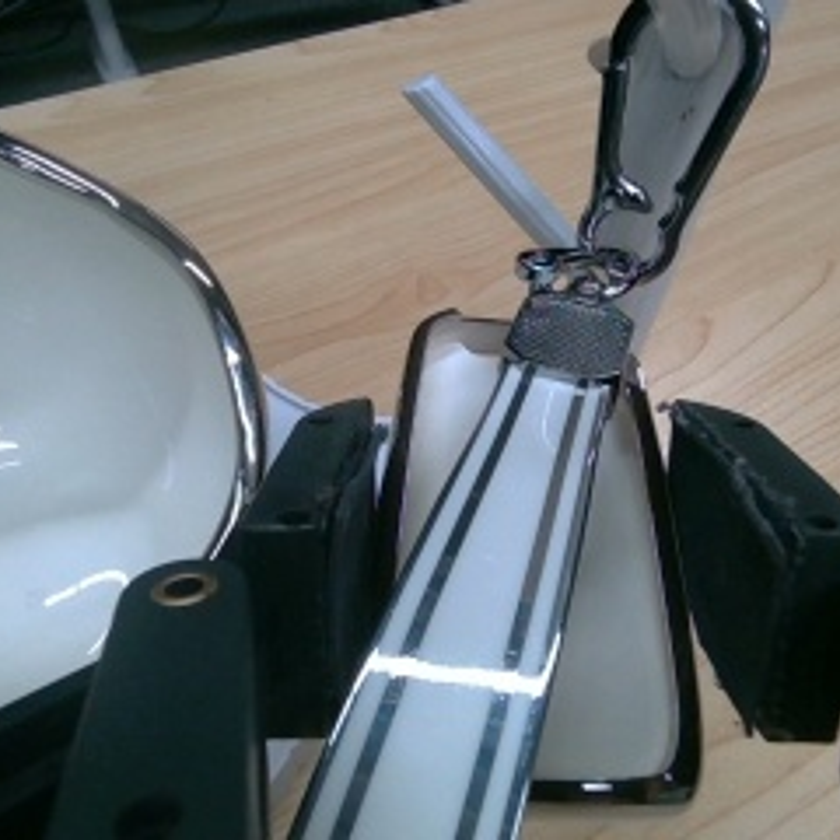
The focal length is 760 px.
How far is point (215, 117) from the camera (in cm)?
32.3
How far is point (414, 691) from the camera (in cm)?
6.6
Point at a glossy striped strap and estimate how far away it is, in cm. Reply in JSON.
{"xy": [428, 754], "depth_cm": 6.2}
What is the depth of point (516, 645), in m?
0.071
